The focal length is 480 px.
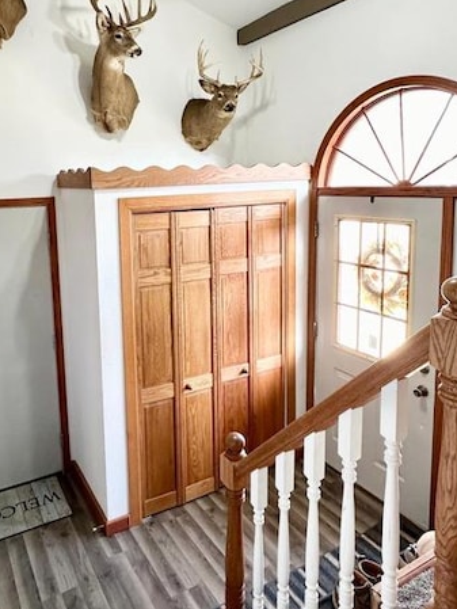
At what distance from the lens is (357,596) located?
2.27 meters

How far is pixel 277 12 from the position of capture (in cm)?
360

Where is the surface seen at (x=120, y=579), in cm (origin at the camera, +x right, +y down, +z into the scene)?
(-68, 160, 307)

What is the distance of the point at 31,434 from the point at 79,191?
1.99 m

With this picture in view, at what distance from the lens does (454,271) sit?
3.02 m

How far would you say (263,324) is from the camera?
378 centimetres

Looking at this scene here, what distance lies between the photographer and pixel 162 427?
3443 mm

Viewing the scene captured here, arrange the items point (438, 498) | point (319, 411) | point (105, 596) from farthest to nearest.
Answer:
1. point (105, 596)
2. point (319, 411)
3. point (438, 498)

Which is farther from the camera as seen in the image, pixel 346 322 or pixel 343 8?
pixel 346 322

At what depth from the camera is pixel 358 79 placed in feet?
10.6

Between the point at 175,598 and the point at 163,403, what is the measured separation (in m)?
1.07

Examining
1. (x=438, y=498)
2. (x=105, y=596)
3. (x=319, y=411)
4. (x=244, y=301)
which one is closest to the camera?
(x=438, y=498)

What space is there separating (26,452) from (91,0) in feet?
11.3

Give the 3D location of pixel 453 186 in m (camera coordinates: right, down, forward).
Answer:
(1.28, -0.71, 2.92)

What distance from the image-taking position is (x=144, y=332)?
319 centimetres

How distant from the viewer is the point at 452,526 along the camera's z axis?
1.29 meters

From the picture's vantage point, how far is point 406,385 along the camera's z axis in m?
1.34

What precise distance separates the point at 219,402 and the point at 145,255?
125 cm

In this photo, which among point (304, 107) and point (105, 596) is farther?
point (304, 107)

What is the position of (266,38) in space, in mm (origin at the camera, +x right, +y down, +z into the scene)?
(316, -2266, 3850)

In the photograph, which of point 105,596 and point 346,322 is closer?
point 105,596

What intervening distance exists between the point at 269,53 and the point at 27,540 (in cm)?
408

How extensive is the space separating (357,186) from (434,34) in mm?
1051
